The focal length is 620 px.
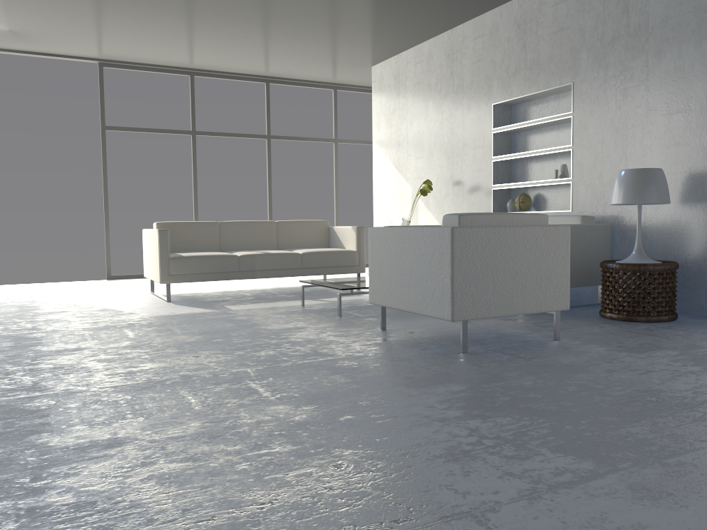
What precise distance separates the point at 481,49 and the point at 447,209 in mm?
1540

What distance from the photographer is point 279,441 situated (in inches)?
69.0

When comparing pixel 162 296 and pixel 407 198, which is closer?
pixel 162 296

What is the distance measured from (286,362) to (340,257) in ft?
9.71

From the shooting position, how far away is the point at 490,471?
5.01 ft

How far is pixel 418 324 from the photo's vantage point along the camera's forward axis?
3741 millimetres

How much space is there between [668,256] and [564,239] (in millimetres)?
1378

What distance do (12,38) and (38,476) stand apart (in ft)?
19.7

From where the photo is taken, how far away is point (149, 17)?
5.58 m

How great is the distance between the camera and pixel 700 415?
193 cm

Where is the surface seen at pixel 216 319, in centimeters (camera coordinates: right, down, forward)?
(-90, 36, 407)

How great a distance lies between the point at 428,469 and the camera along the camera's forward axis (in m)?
1.54

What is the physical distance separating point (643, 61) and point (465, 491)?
12.3 feet

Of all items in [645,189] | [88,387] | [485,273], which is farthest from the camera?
[645,189]

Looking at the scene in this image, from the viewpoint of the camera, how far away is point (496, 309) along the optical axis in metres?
2.96

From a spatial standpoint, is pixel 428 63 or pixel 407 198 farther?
pixel 407 198

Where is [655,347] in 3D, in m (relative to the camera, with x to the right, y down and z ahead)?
(1.45, 0.40, 2.98)

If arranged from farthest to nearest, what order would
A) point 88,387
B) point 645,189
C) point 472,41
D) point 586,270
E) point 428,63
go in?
point 428,63 > point 472,41 > point 586,270 > point 645,189 > point 88,387

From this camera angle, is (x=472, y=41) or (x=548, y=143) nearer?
(x=548, y=143)

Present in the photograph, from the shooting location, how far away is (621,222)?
4.39 metres

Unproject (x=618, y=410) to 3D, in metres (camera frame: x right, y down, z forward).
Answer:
(0.86, 0.47, 2.00)

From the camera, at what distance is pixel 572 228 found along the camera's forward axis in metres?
4.25

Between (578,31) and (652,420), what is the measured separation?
3644 mm
